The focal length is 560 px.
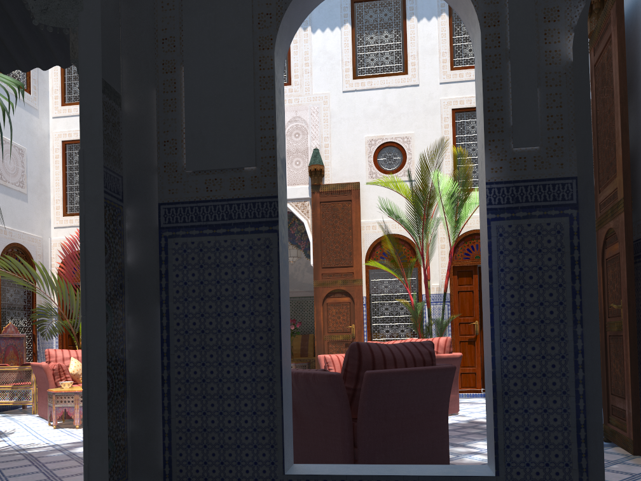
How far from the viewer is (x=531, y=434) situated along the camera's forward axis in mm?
1734

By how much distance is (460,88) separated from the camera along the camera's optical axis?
677 cm

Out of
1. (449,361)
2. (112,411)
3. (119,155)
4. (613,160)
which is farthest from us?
(449,361)

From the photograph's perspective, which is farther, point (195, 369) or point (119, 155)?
point (119, 155)

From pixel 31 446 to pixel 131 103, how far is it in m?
2.84

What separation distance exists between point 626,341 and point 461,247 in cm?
359

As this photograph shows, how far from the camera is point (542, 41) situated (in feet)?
6.42

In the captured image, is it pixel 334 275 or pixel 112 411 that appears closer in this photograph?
pixel 112 411

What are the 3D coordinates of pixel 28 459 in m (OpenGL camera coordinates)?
(-1.80, -1.33, -3.26)

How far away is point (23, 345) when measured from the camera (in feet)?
20.5

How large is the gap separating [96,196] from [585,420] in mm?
1702

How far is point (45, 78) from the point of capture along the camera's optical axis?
295 inches

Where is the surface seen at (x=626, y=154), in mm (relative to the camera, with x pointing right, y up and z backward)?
(1603, 440, -3024)

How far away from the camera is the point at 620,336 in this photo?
305cm

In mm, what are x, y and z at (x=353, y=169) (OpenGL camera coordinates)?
(393, 821, -6783)

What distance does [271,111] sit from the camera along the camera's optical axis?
2049 millimetres

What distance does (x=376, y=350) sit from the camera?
2.54 meters

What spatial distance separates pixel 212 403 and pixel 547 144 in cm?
142

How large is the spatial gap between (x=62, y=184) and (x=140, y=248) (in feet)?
19.4

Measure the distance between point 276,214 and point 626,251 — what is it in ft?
6.57

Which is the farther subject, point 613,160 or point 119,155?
point 613,160

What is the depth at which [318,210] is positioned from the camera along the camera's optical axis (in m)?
6.69

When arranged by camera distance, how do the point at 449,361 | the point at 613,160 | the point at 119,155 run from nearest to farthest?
the point at 119,155 < the point at 613,160 < the point at 449,361
